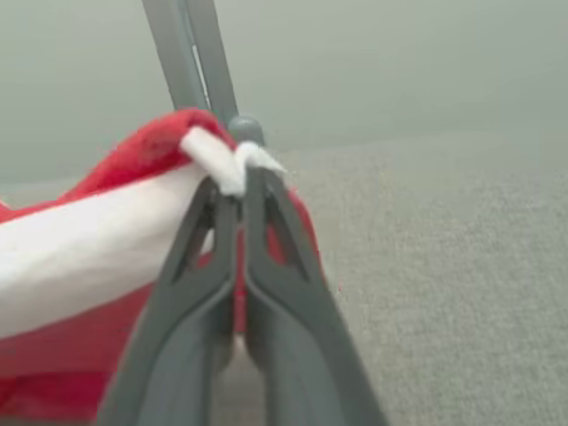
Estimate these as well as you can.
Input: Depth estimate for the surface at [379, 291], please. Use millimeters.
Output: About 268 mm
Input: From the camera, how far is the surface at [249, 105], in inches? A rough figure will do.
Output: About 25 in
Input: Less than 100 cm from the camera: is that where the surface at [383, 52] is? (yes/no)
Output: Yes
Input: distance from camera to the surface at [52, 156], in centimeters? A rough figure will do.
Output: About 68 cm
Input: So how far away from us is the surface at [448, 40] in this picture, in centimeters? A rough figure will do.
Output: About 58 cm
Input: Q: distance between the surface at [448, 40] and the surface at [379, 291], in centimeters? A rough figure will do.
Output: About 38 cm
